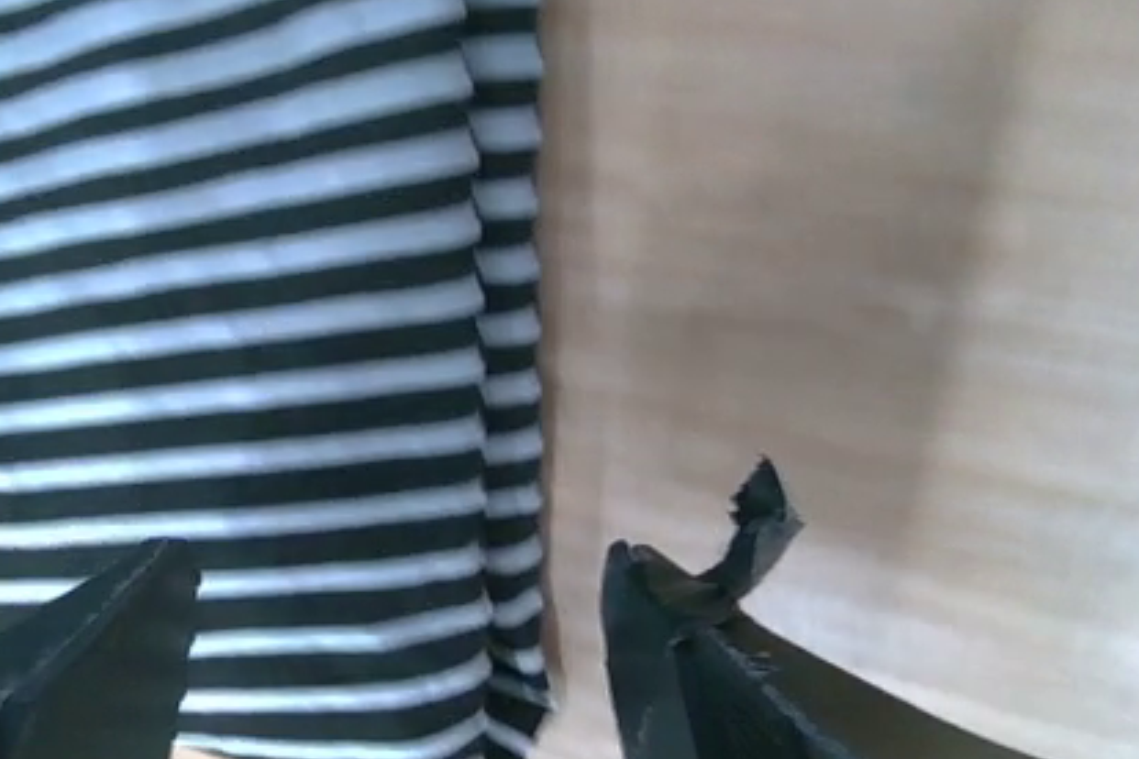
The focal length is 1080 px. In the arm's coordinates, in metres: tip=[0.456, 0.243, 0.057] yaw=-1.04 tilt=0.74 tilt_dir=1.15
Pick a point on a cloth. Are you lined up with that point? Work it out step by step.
Cloth: at (130, 78)
Spot straight below the gripper: (457, 520)
Error right in the picture ≈ -0.053 m
Error up in the picture ≈ 0.065 m
Picture right, in the arm's axes = (cos(yaw), sin(yaw)) = (cos(-1.04), sin(-1.04)) = (0.506, -0.862)
Picture up, in the arm's axes = (-sin(yaw), cos(yaw)) = (0.862, 0.506)
Move = error right × picture right + error up × picture up = -0.053 × (0.506, -0.862) + 0.065 × (0.862, 0.506) = (0.029, 0.079) m
New position = tip + move = (0.456, 0.243) + (0.029, 0.079) = (0.485, 0.322) m
Length of the move = √(0.029² + 0.079²) = 0.084 m
Lined up (within 0.02 m)? 0.084 ≥ 0.02, so no
